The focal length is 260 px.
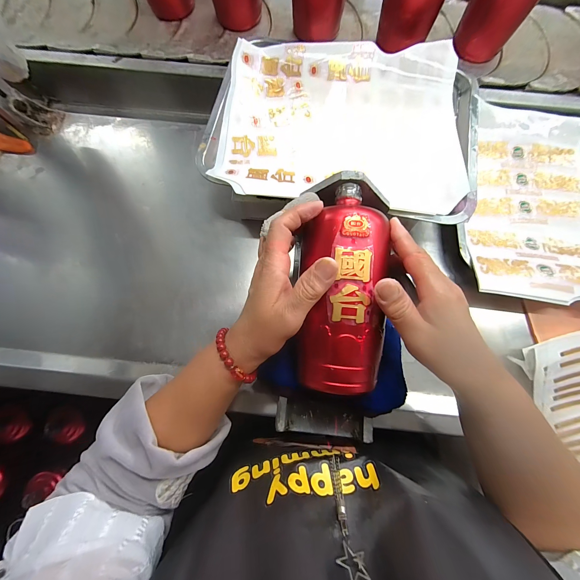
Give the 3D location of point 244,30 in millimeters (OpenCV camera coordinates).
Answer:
(-77, -439, 438)

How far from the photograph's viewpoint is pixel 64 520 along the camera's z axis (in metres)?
0.196

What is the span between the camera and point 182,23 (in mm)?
442

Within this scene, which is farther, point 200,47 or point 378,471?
point 200,47

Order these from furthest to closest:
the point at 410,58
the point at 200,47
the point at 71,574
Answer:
the point at 200,47
the point at 410,58
the point at 71,574

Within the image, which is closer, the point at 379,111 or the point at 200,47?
the point at 379,111

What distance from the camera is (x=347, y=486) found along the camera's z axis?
20.6 cm

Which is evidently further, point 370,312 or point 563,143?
point 563,143

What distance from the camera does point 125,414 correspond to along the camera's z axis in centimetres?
23.3

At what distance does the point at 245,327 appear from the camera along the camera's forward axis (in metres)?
0.215

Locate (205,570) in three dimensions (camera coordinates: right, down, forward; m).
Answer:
(-0.053, 0.178, 0.165)

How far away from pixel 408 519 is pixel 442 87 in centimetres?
50.3

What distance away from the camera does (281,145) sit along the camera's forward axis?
1.162 feet

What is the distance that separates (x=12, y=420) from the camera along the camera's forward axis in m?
0.508

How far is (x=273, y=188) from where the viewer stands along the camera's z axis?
0.312 m

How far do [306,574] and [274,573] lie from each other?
0.019m

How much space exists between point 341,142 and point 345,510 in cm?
41.1

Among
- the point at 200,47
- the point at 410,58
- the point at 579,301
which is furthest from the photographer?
the point at 200,47

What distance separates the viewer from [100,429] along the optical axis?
23.1 cm

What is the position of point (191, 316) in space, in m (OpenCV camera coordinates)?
(-0.129, 0.034, 0.340)

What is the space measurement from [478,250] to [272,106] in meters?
0.348

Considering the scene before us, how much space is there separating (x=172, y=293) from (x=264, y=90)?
31.6 centimetres

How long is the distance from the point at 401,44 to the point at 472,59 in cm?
12.6
